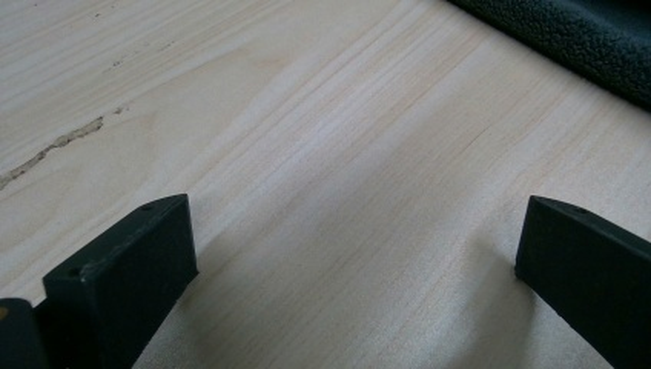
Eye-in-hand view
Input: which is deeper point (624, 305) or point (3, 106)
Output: Point (3, 106).
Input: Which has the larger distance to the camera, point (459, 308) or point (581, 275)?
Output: Point (459, 308).
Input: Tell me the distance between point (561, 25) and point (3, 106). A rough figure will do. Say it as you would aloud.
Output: Twenty-two centimetres.
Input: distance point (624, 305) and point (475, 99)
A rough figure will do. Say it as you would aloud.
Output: Nine centimetres.
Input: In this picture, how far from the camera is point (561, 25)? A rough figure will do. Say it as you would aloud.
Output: Thirteen centimetres.
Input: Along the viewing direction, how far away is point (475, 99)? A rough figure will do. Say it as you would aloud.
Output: Thirteen centimetres.
